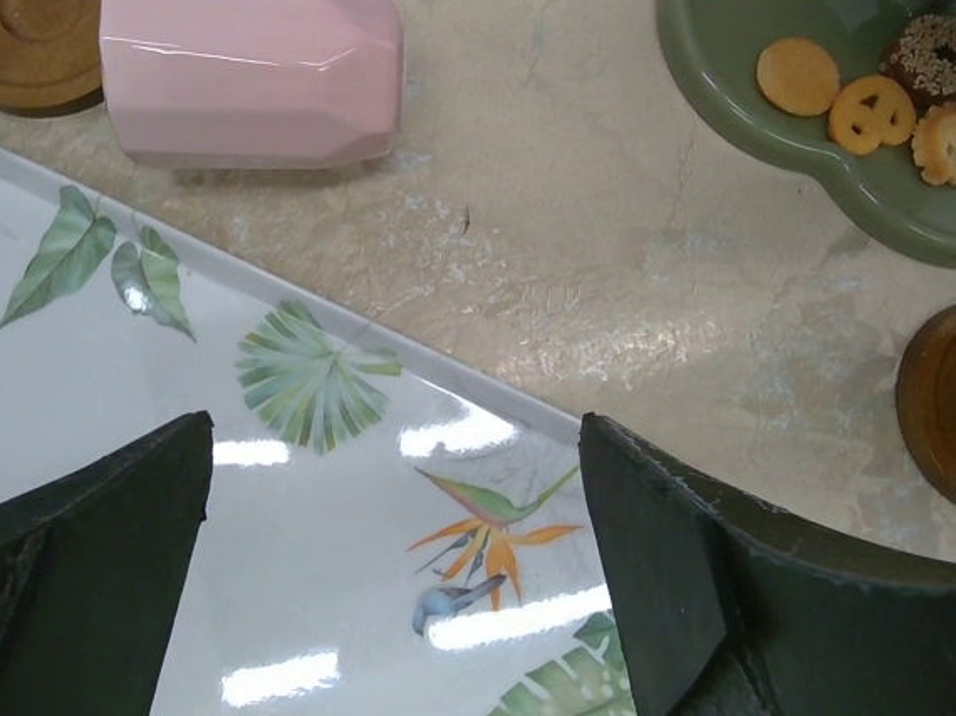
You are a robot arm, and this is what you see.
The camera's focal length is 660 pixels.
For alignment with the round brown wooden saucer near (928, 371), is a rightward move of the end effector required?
yes
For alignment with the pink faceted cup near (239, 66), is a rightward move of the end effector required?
no
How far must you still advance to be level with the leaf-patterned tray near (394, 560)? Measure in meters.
About 0.030 m, forward only.
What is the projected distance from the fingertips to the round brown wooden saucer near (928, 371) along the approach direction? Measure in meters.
0.102 m forward.
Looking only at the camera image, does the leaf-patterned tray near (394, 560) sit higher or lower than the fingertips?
The leaf-patterned tray near (394, 560) is lower in the camera image.
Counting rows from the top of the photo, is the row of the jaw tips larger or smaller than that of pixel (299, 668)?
The row number is smaller for the jaw tips.
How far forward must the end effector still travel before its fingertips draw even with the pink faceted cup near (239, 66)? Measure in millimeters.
About 150 mm.
